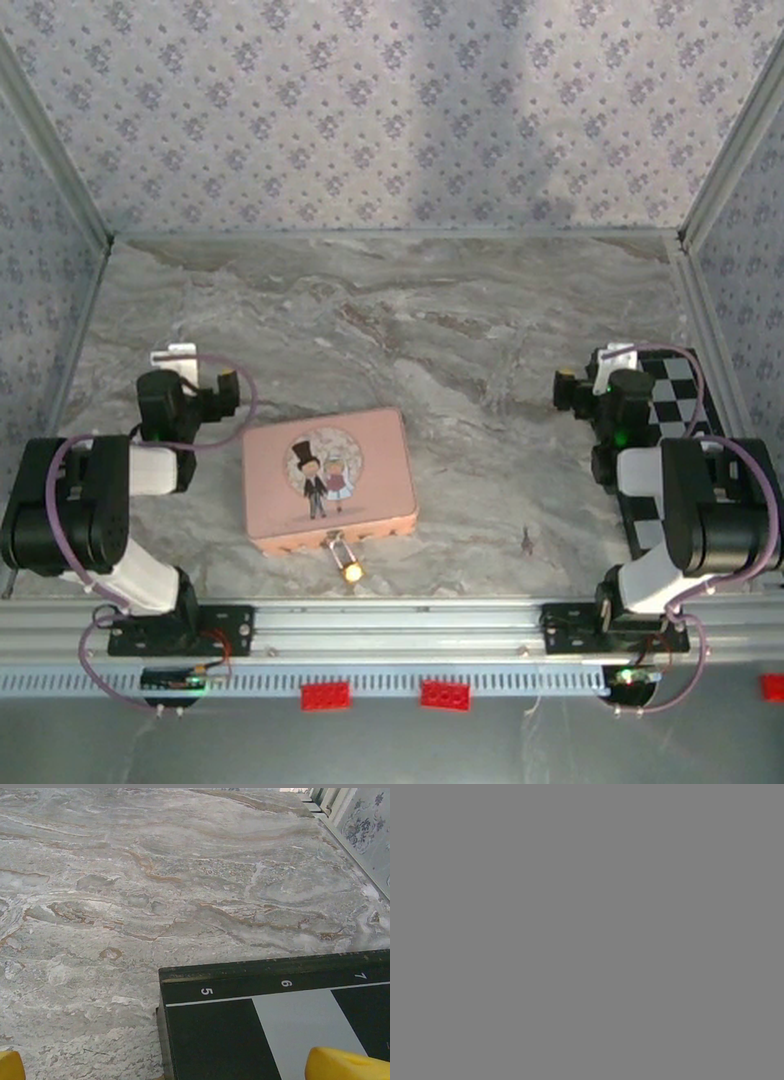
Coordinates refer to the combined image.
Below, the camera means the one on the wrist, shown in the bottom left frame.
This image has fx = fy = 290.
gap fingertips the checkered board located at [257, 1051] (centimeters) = 4
